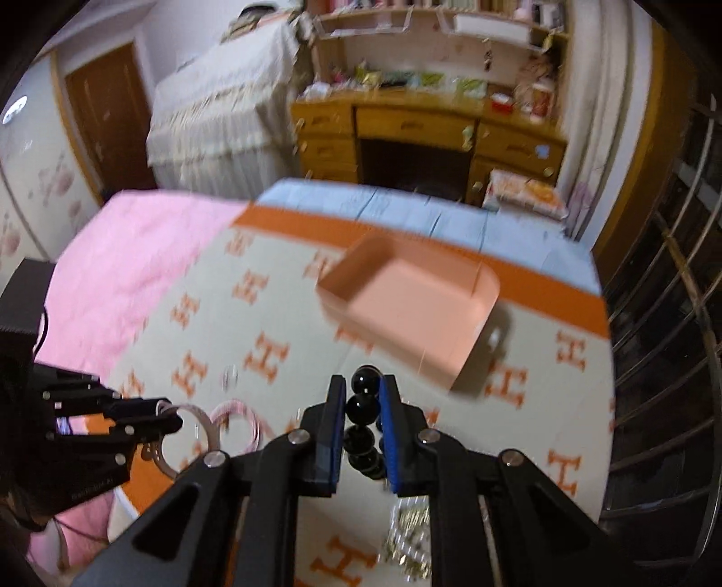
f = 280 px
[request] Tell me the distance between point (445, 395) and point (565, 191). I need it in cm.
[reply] The distance is about 99.3 cm.
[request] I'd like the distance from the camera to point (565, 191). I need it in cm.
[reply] I'd say 75.4 cm.
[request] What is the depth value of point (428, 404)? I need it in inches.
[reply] I'd say 10.0 in.
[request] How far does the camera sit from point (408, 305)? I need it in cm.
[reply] I'd say 32.6 cm.
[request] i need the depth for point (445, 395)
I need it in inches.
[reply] Point (445, 395) sits about 10.1 in away.
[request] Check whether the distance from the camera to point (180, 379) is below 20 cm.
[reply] No
